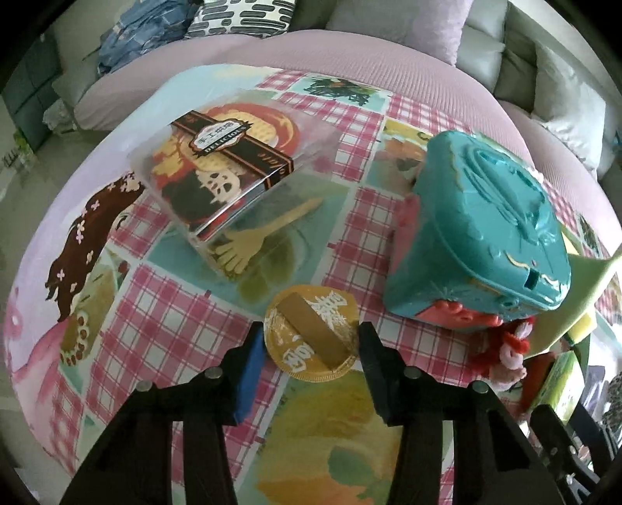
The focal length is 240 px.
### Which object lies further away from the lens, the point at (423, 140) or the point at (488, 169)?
point at (423, 140)

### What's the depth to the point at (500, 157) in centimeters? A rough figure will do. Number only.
8

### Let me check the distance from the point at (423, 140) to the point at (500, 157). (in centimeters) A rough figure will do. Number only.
16

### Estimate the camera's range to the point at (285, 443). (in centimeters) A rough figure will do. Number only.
10

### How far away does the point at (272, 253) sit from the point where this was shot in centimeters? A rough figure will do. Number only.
15

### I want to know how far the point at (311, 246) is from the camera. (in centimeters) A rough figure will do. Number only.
15

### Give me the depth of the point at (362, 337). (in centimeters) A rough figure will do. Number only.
10

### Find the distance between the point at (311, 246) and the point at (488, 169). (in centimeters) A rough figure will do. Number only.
11

